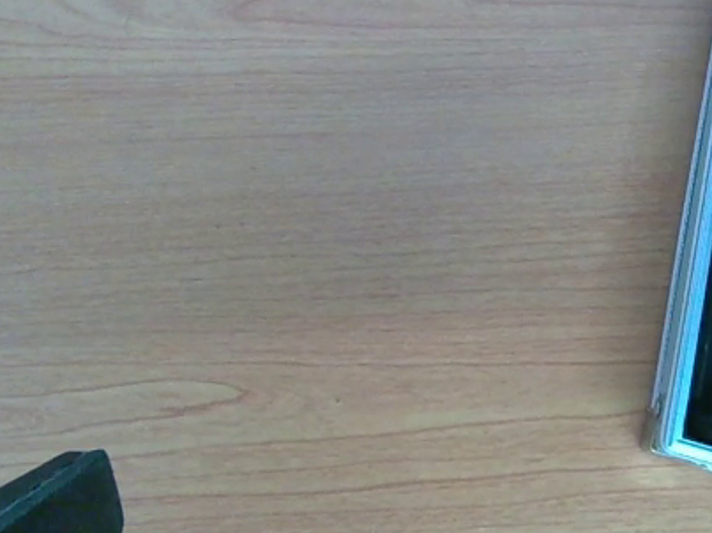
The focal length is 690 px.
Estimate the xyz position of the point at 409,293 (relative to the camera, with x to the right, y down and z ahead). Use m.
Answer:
(0.020, 0.010, 0.261)

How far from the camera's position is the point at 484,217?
0.266 m

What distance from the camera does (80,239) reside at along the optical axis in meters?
0.283

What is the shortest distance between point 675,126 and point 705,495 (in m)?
0.142

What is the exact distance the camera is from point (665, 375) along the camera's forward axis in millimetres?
222

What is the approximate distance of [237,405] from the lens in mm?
256

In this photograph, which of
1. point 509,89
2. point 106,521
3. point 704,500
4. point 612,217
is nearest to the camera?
point 106,521

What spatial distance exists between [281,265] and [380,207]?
0.044 m

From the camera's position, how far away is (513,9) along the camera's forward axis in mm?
293

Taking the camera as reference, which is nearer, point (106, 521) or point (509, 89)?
point (106, 521)

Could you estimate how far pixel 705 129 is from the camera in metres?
0.246

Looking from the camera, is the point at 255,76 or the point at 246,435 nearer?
the point at 246,435

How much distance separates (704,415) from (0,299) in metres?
0.263

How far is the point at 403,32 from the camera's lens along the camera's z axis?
29.6cm

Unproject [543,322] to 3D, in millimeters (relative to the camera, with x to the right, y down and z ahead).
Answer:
(70, 21, 251)

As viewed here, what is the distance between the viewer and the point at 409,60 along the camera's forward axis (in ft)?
0.955

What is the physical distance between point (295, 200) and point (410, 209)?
46 millimetres

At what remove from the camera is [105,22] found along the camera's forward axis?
315 mm

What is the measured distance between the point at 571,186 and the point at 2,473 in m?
0.234

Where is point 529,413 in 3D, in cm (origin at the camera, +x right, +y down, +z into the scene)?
(6.2, 5.2, 24.2)

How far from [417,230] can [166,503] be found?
0.435 feet

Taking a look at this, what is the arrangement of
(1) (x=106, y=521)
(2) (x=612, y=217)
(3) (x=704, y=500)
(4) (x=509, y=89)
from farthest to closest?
(4) (x=509, y=89)
(2) (x=612, y=217)
(3) (x=704, y=500)
(1) (x=106, y=521)

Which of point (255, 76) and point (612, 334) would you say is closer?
point (612, 334)
